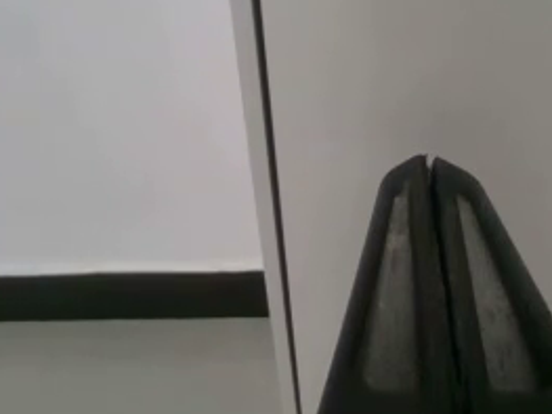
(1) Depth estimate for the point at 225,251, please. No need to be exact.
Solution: approx. 69 cm
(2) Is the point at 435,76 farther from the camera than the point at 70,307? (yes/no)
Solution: no
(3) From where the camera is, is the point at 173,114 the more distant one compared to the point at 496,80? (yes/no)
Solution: yes
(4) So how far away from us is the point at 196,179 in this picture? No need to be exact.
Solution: approx. 64 cm
